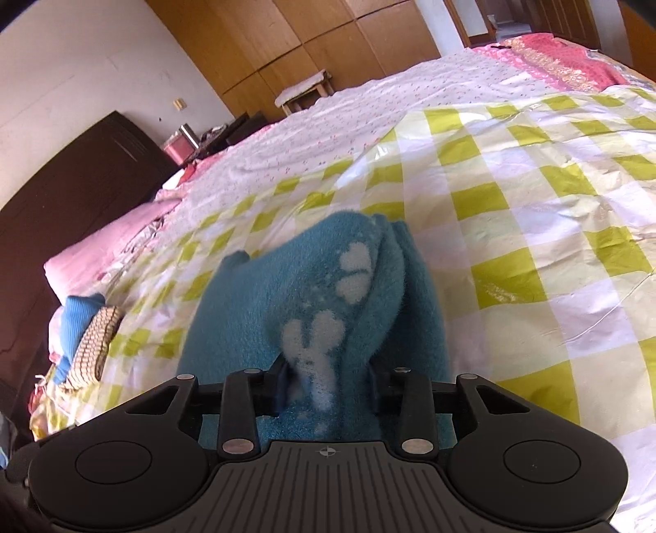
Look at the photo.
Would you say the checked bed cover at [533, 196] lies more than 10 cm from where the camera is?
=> Yes
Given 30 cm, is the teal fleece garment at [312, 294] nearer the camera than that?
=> Yes
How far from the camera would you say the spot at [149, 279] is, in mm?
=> 642 mm
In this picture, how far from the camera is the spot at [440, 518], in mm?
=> 37 mm
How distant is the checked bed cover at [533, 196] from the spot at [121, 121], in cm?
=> 186.4 cm
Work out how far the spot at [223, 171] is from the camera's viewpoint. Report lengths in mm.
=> 1028 mm
